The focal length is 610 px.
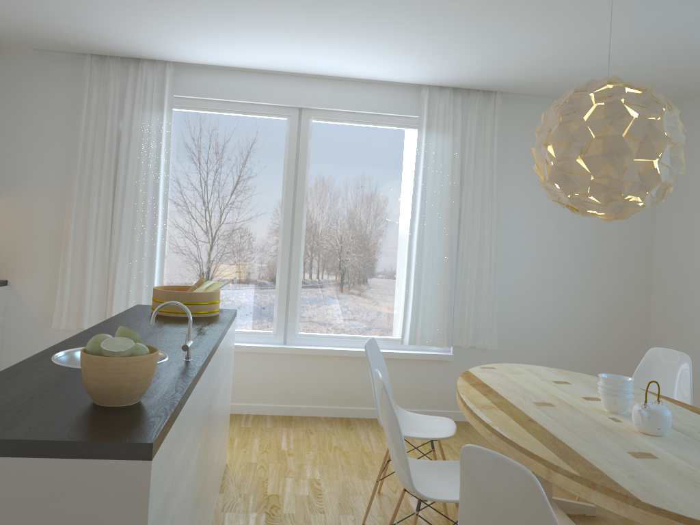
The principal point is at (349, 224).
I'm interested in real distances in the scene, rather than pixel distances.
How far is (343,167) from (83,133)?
2021mm

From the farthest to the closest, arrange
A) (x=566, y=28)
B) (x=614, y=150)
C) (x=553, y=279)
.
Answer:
(x=553, y=279)
(x=566, y=28)
(x=614, y=150)

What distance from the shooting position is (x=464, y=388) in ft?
9.90

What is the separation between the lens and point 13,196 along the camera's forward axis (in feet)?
15.1

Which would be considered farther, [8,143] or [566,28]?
[8,143]

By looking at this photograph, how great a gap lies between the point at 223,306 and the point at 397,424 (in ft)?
9.21

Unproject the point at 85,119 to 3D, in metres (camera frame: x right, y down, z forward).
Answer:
(-2.02, -0.80, 4.62)

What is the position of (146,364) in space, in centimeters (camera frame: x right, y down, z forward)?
(-55, 38, 164)

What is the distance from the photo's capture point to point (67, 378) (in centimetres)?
188

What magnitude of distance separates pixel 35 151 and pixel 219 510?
10.1 feet

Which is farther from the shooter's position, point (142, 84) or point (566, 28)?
point (142, 84)

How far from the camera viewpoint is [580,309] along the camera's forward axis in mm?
5072

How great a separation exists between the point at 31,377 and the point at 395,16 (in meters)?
2.57

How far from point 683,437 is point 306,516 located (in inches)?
71.6

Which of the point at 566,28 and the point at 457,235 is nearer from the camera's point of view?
the point at 566,28

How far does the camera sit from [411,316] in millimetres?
4819

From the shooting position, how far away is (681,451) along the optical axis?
2.26 m

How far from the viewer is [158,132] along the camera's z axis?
15.4 ft

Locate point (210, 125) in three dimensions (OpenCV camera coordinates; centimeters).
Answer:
(-112, -79, 486)

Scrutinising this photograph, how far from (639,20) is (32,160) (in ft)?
14.0

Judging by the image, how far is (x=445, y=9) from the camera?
3.26 m

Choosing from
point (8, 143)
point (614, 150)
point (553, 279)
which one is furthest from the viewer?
point (553, 279)

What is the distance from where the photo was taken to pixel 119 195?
459 cm
